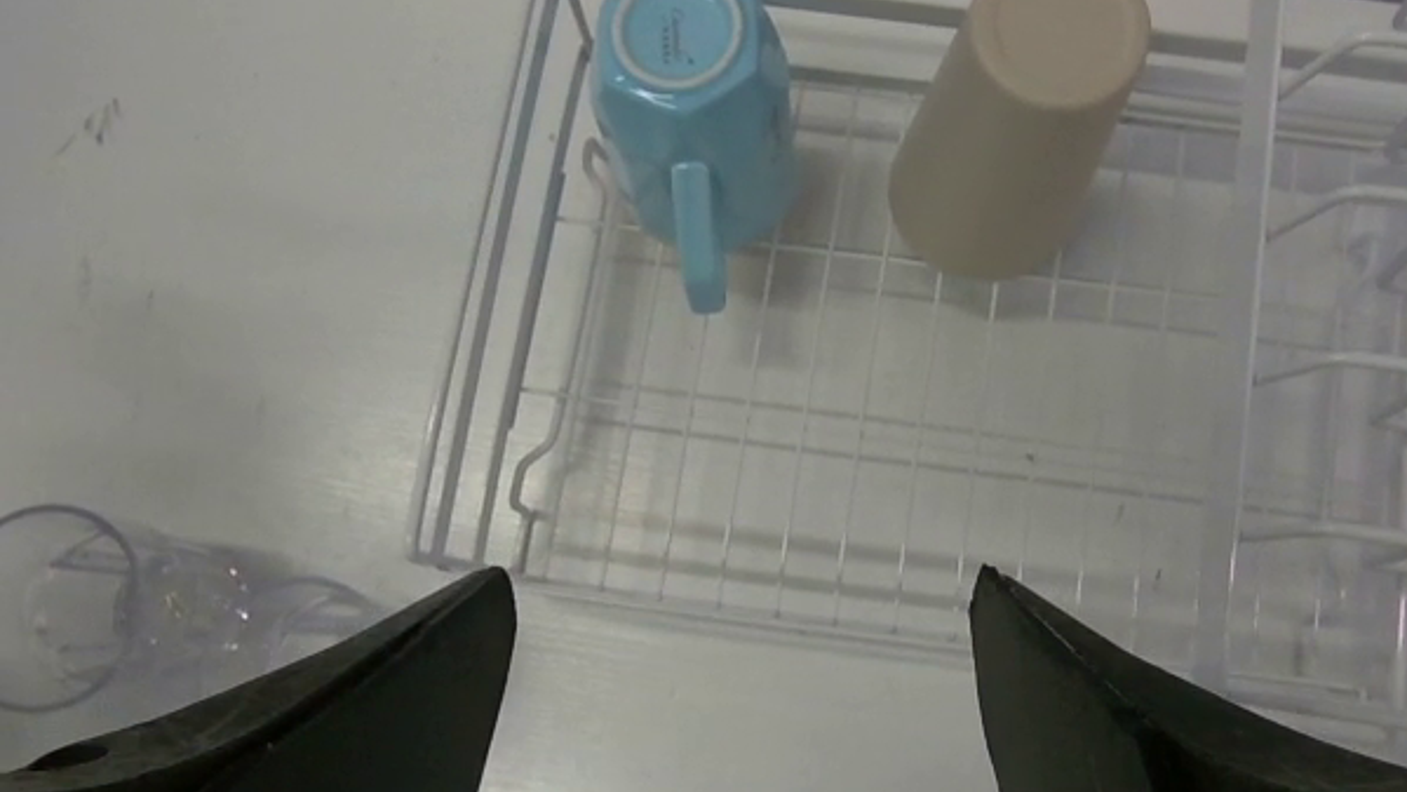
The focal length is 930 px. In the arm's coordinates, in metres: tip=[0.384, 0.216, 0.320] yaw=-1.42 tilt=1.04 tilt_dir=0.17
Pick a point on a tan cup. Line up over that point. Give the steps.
Tan cup: pixel (999, 156)
Going straight down, the gripper lands at: (785, 621)
Gap right in the picture: about 0.081 m
Gap up in the picture: about 0.164 m
Picture right, in the arm's axes = (cos(yaw), sin(yaw)) = (cos(-1.42), sin(-1.42)) = (0.150, -0.989)
Picture up, in the arm's axes = (-sin(yaw), cos(yaw)) = (0.989, 0.150)
Move = gap right * picture right + gap up * picture up = 0.081 * (0.150, -0.989) + 0.164 * (0.989, 0.150) = (0.174, -0.056) m
Target = tip + move = (0.384, 0.216) + (0.174, -0.056) = (0.558, 0.160) m
Length of the move = sqrt(0.174^2 + (-0.056)^2) = 0.183 m
Lined up before the move (within 0.02 m)? 0.183 >= 0.02, so no
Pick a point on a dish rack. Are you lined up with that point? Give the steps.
Dish rack: pixel (1286, 358)
Going straight down, the gripper lands at: (785, 621)
Gap right in the picture: about 0.254 m
Gap up in the picture: about 0.131 m
Picture right, in the arm's axes = (cos(yaw), sin(yaw)) = (cos(-1.42), sin(-1.42)) = (0.150, -0.989)
Picture up, in the arm's axes = (-sin(yaw), cos(yaw)) = (0.989, 0.150)
Move = gap right * picture right + gap up * picture up = 0.254 * (0.150, -0.989) + 0.131 * (0.989, 0.150) = (0.168, -0.232) m
Target = tip + move = (0.384, 0.216) + (0.168, -0.232) = (0.552, -0.016) m
Length of the move = sqrt(0.168^2 + (-0.232)^2) = 0.286 m
Lined up (within 0.02 m)? 0.286 >= 0.02, so no
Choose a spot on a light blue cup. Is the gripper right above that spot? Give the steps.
Light blue cup: pixel (691, 64)
Going straight down, the gripper lands at: (785, 621)
Gap right in the picture: about -0.030 m
Gap up in the picture: about 0.192 m
Picture right, in the arm's axes = (cos(yaw), sin(yaw)) = (cos(-1.42), sin(-1.42)) = (0.150, -0.989)
Picture up, in the arm's axes = (-sin(yaw), cos(yaw)) = (0.989, 0.150)
Move = gap right * picture right + gap up * picture up = -0.030 * (0.150, -0.989) + 0.192 * (0.989, 0.150) = (0.185, 0.058) m
Target = tip + move = (0.384, 0.216) + (0.185, 0.058) = (0.569, 0.274) m
Length of the move = sqrt(0.185^2 + 0.058^2) = 0.194 m
Lined up (within 0.02 m)? 0.194 >= 0.02, so no
